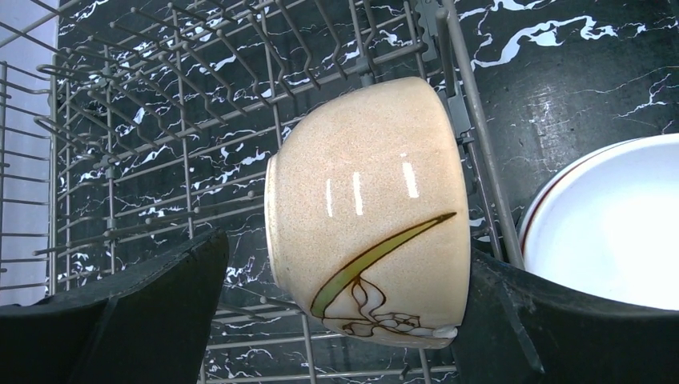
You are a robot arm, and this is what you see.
**left or right to line up w/ the tine at (258, 94)?**
Left.

**Is the white bowl at (597, 230) within a radius of 20 cm around the gripper fingertips?**
Yes.

**How far forward until the jaws are level with the tine at (258, 94)?**
22.9 cm.

